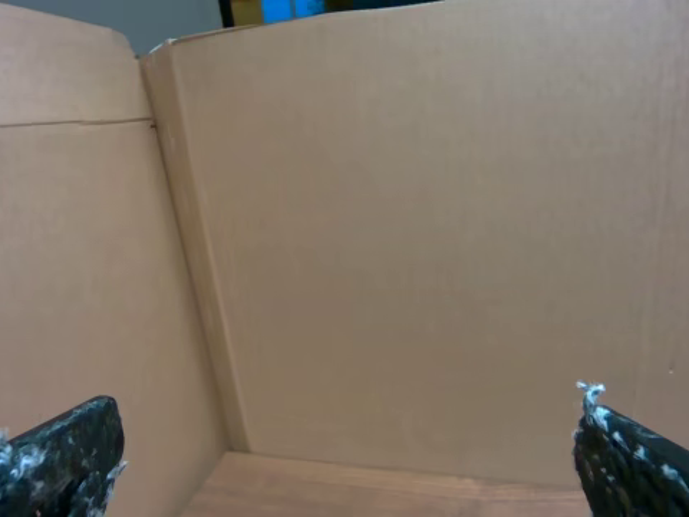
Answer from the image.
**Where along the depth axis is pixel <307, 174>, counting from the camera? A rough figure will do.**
Roughly 719 millimeters.

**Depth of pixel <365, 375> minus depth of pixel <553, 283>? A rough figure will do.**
151 millimeters more distance.

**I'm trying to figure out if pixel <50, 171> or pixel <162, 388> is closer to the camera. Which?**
Pixel <50, 171>.

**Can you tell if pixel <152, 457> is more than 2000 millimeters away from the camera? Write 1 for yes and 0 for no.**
0

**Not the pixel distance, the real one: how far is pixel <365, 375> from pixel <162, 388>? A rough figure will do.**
About 347 millimeters, straight-line.

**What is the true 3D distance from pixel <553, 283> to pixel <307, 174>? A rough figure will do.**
The distance is about 394 millimeters.

